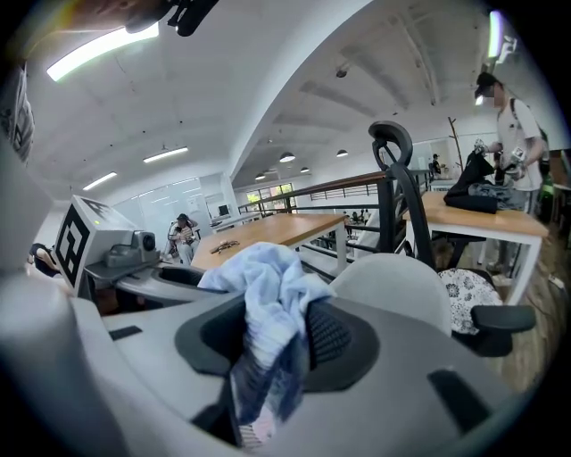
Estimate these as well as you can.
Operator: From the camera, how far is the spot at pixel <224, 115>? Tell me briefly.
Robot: Approximately 2.77m.
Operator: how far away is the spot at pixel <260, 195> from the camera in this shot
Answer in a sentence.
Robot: That's 6.21m.
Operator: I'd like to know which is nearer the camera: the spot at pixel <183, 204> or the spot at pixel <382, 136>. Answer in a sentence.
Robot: I'd say the spot at pixel <382, 136>.
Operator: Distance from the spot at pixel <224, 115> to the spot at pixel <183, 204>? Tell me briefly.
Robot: approx 2.88m
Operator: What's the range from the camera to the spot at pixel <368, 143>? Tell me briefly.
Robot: Depth: 4.30m.
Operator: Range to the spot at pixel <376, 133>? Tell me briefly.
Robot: Roughly 0.34m.
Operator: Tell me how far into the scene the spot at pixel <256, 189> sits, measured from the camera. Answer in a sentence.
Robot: Its depth is about 6.12m.
